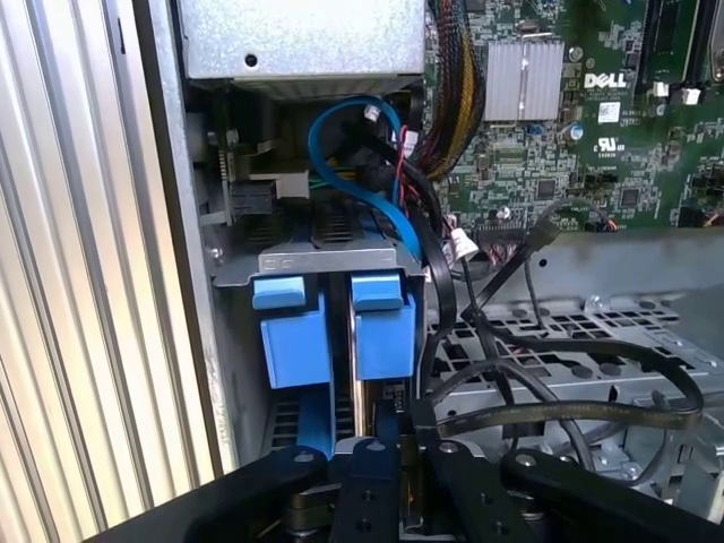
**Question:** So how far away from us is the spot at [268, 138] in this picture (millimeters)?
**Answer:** 180mm

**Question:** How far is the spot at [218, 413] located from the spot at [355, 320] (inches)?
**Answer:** 2.1in

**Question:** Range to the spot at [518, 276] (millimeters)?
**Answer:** 311mm

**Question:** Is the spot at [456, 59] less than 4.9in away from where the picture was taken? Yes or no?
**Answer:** no

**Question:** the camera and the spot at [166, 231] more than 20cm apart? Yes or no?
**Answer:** yes

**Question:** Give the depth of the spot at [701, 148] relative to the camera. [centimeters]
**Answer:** 28.2cm

